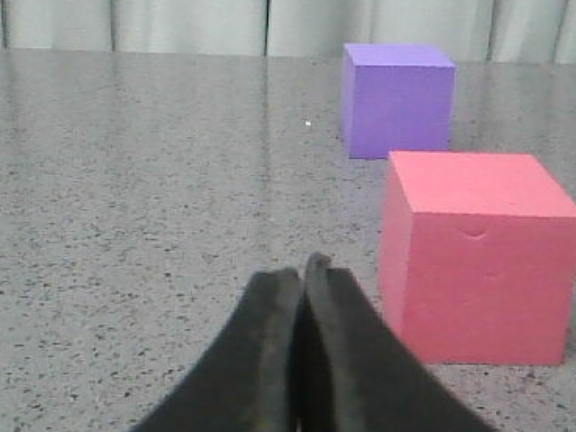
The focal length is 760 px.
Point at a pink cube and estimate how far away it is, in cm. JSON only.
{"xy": [483, 233], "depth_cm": 25.9}
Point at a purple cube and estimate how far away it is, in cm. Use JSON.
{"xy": [397, 84], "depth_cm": 45.6}
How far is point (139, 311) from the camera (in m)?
0.302
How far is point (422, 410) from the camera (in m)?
0.078
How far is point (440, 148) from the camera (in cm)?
47.2
